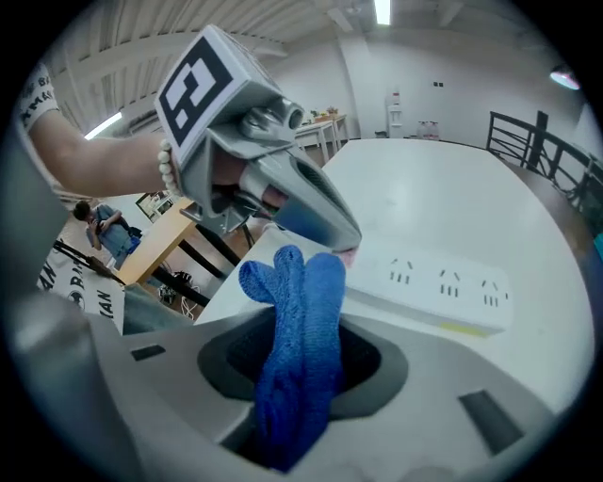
- What depth does the camera see the cloth near (299, 339) at (metres)?
= 0.067
- Distance of point (310, 220) from the lens (metres)?
= 0.098
- Which of point (399, 134) and point (344, 193) is the camera farther from?
= point (399, 134)
- Work out how far point (317, 229) is from the camera's viewpoint. Give it in metres.
= 0.103
- Could you work out the distance between point (317, 229) and the cloth near (299, 339) (metres)?
= 0.072
- In this picture, how far from the camera is point (319, 320) (metres)?
= 0.071
